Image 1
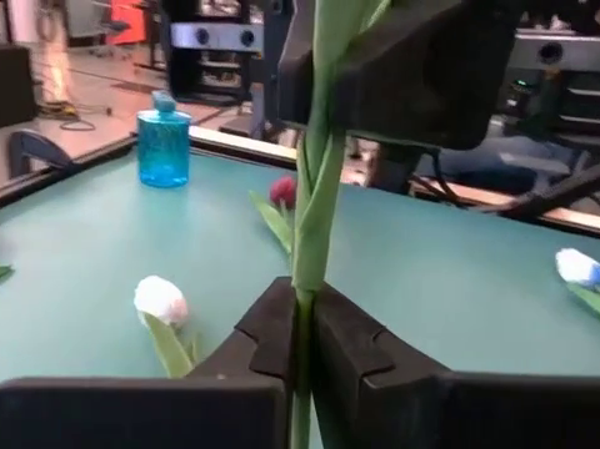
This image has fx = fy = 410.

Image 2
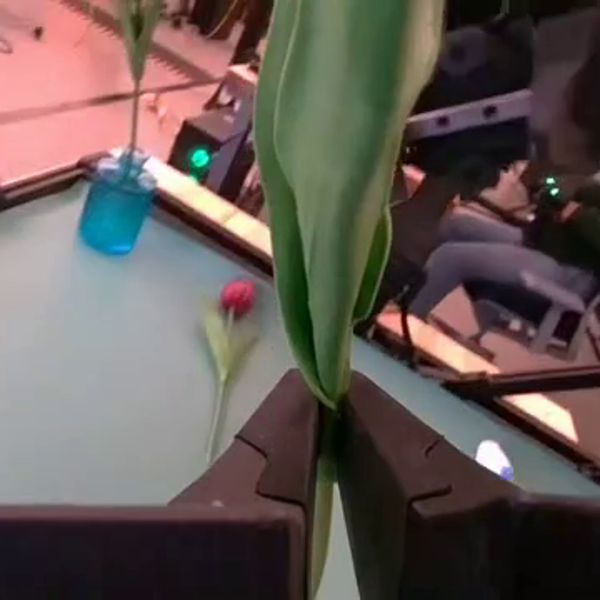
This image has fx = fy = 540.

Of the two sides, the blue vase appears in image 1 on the left.
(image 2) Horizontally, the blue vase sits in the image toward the left.
